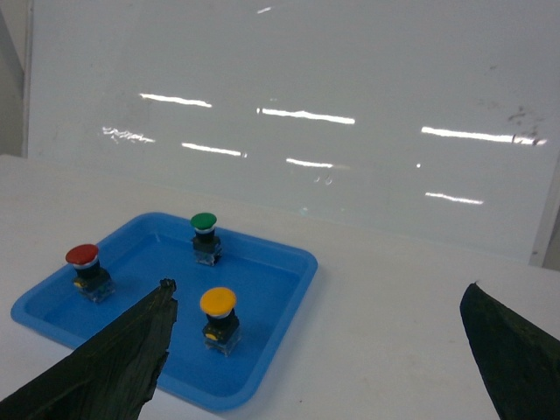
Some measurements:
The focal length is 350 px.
Q1. Moving the red button at (x=80, y=255) away from the photo's centre by pulling: which side is the puller on, right or left?
a. right b. left
A1. b. left

Q2. A curtain drawn sideways across the camera's view hides the yellow cap at (x=219, y=301) sooner than the red button at (x=80, y=255). Was it drawn from the right or left?
a. left b. right
A2. b. right

